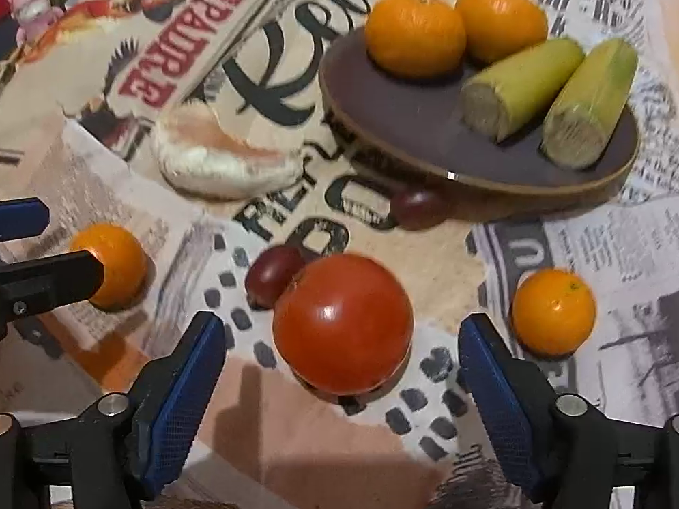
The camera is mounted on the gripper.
Determine whether the red tomato near <342, 324> is narrower than 9 centimetres.
=> yep
closer to camera: the small orange near <554, 308> or the large orange near <110, 243>?
=> the small orange
